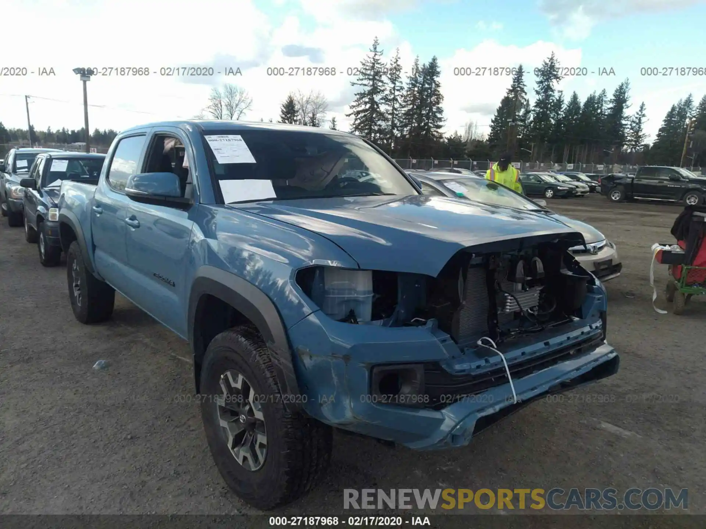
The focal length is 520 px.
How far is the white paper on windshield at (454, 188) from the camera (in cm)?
753.9
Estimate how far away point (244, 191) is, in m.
3.08
